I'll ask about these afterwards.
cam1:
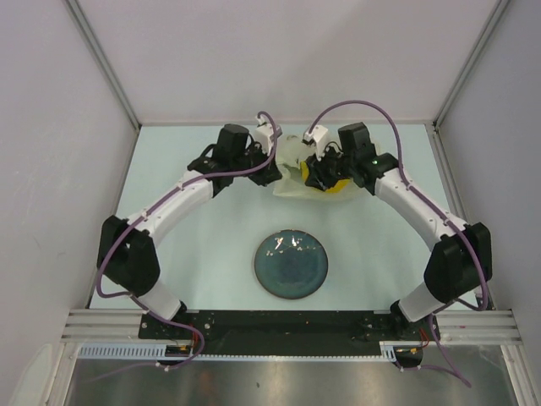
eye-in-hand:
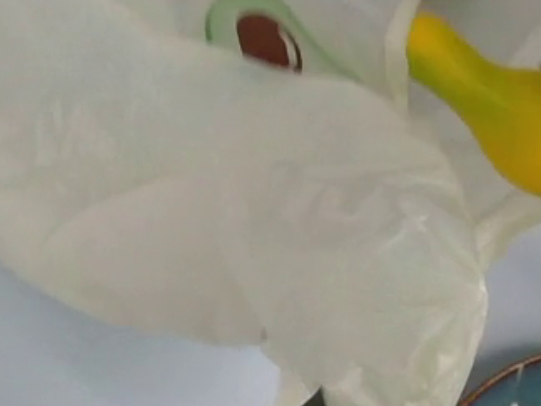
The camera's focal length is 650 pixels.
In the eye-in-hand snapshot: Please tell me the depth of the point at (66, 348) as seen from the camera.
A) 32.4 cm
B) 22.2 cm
A
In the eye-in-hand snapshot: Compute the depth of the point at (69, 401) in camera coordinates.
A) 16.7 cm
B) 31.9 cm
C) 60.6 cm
B
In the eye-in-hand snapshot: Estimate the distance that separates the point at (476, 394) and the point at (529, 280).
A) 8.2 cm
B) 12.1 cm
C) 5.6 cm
A
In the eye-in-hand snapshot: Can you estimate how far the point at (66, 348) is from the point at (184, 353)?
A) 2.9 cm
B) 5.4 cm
B
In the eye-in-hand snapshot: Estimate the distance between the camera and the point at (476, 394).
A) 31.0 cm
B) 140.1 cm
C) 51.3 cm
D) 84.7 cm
A
